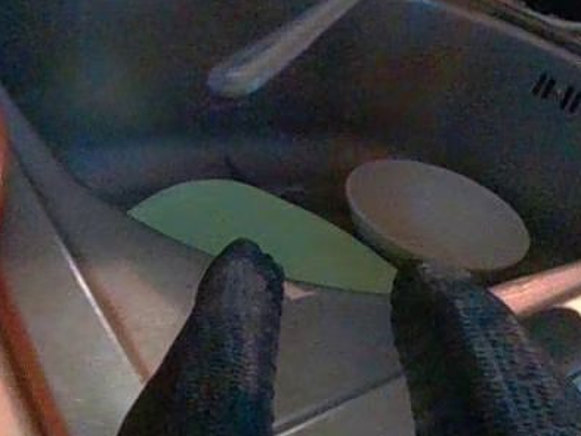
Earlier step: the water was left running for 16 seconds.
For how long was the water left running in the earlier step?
16 seconds
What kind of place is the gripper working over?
A metal sink
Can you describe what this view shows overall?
Two dark, textured gripper fingers reach in from the bottom edge over a metal sink. Inside the sink are a green dish-like item and a pale round dish, with a faucet spout above them. Slots are visible in the sink wall at the upper right.
Which is farther from the spot the photo was taken from, the point near (435, 213) or pixel (184, 225)? Answer in a sentence.
Between pixel (184, 225) and the point near (435, 213), the one that lies farther from the camera is the point near (435, 213).
what is distance of pixel (324, 259) to the camera
Tell me briefly.
From the lens, pixel (324, 259) is about 463 millimetres away.
